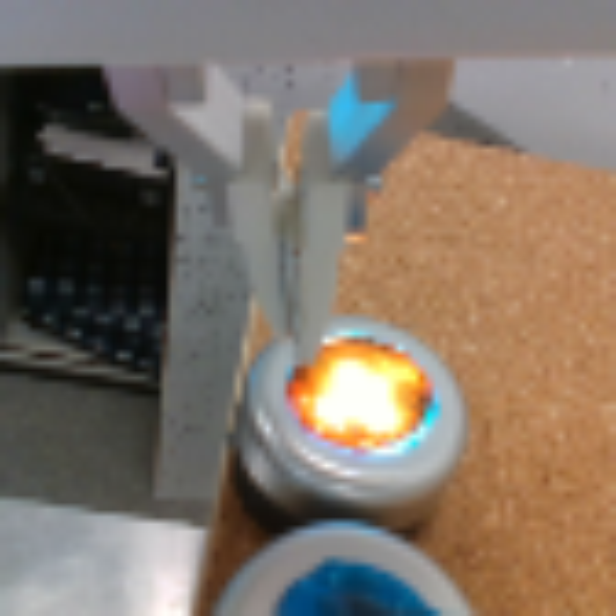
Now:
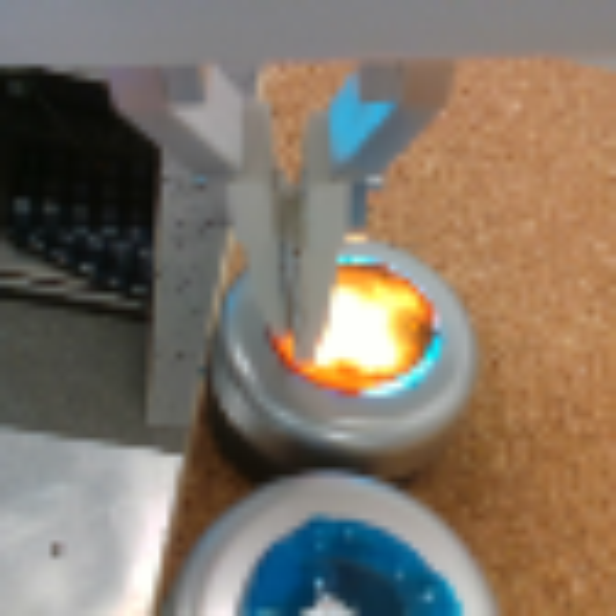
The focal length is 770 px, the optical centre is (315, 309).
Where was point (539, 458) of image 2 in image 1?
[526, 516]
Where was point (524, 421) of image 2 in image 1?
[513, 483]
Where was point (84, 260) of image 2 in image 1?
[96, 336]
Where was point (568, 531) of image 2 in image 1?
[553, 581]
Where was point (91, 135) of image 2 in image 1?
[106, 217]
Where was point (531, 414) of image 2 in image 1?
[519, 475]
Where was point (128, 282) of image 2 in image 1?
[137, 355]
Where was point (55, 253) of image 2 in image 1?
[68, 330]
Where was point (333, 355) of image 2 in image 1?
[344, 419]
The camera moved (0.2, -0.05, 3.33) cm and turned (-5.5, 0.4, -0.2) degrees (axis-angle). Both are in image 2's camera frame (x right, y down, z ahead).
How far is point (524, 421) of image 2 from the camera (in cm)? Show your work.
Same point in image 1: (513, 483)
Lens distortion: small
With the camera's turn undone = (513, 483) rotated by (5.5, -0.4, 0.2) degrees = (504, 407)
Shift in x = 504 - 524 = -20 px
Pixels from centre = 504 - 315 = 189 px
Depth = (focal length × move right - pixels from centre × move ahead) / shift = (770 × 0.2 - 189 × 3.33) / (-20) = (154 - 629.37) / (-20) = -475.37 / (-20) = 23.8 cm
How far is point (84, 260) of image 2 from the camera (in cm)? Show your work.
Same point in image 1: (96, 336)
Lens distortion: small
With the camera's turn undone = (96, 336) rotated by (5.5, -0.4, 0.2) degrees = (90, 261)
Shift in x = 90 - 84 = 6 px, too small to triangulate
Depth by eye ≈ 156.8 cm
